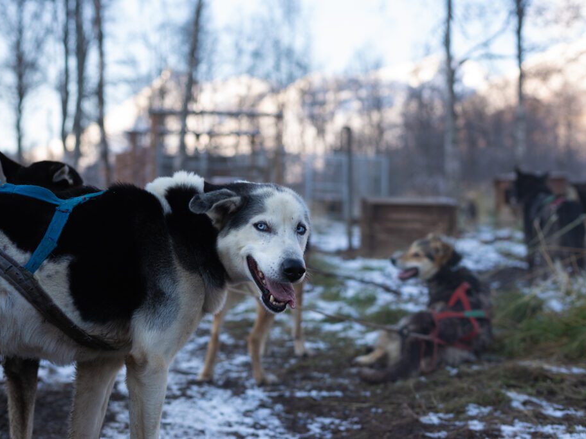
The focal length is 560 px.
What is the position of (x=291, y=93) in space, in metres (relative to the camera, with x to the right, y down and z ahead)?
(-0.06, -6.36, 28.01)

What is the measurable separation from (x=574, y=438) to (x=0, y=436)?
338 cm

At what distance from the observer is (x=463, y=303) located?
16.3 ft

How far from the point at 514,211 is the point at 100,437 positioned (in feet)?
40.0

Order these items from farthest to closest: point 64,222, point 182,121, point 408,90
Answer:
point 408,90 > point 182,121 > point 64,222

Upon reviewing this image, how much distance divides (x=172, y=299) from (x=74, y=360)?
54 cm

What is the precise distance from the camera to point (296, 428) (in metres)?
3.63

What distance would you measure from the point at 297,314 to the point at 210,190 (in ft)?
9.75

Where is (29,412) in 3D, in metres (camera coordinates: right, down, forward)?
(-1.32, 0.97, 2.81)

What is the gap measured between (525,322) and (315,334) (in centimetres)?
218

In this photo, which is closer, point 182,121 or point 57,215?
point 57,215

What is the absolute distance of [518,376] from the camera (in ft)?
13.8

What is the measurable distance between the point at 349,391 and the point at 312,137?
26.0 metres

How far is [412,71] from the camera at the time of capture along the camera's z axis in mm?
16968

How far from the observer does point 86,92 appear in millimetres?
14969

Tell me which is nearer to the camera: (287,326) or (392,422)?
(392,422)

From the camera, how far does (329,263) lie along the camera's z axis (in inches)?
387

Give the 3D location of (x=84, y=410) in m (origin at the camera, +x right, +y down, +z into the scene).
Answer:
(-0.97, 0.89, 2.62)

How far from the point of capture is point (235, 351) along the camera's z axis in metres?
5.64

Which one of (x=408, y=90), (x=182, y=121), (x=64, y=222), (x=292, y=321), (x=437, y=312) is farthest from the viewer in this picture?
(x=408, y=90)

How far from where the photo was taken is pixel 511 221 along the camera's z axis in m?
15.0

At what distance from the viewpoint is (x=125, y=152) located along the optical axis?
1703 centimetres

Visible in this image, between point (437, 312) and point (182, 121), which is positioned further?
point (182, 121)
